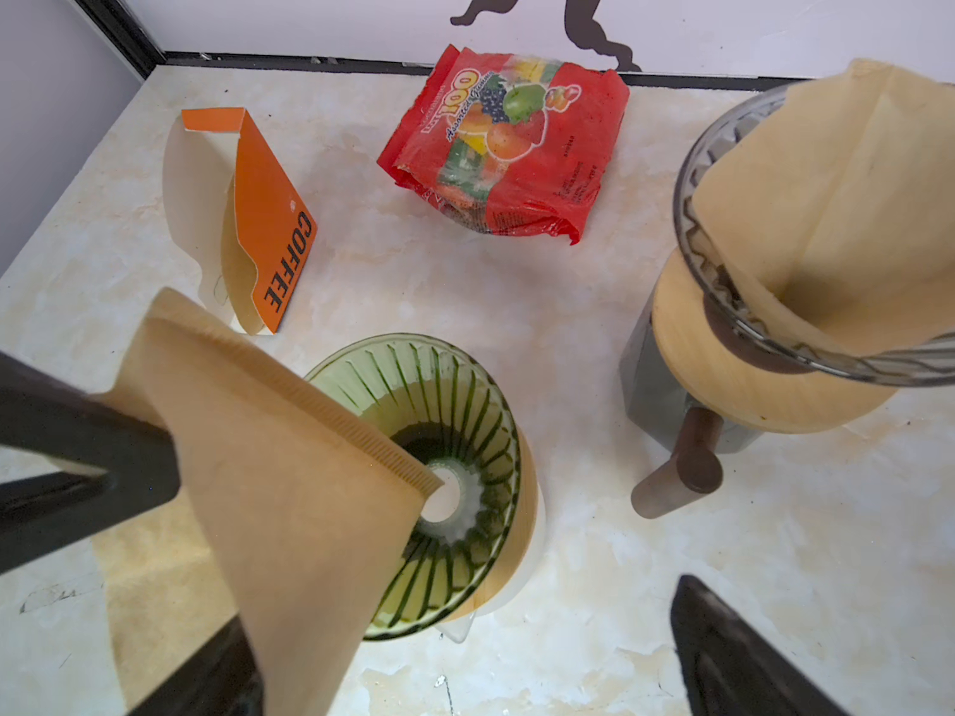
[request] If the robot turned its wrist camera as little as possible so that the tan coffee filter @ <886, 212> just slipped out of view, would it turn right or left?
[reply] left
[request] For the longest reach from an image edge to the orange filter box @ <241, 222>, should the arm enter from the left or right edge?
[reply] right
